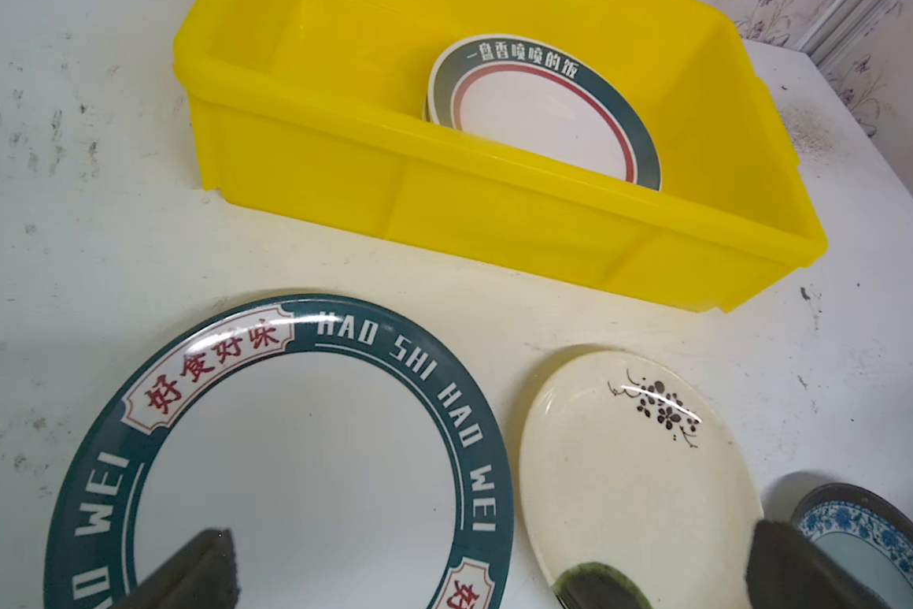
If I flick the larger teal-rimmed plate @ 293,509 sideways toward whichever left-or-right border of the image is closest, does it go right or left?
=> left
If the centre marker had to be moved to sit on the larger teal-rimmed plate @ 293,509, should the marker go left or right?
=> left
